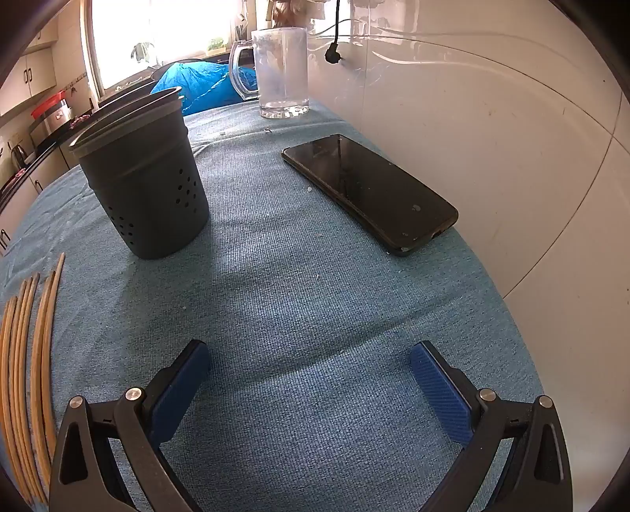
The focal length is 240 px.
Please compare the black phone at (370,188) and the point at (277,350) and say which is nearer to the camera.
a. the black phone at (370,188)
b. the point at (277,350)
b. the point at (277,350)
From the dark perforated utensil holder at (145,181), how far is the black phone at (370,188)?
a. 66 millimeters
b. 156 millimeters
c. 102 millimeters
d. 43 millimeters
b. 156 millimeters
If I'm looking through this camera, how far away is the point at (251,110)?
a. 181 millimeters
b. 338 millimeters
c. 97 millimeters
b. 338 millimeters
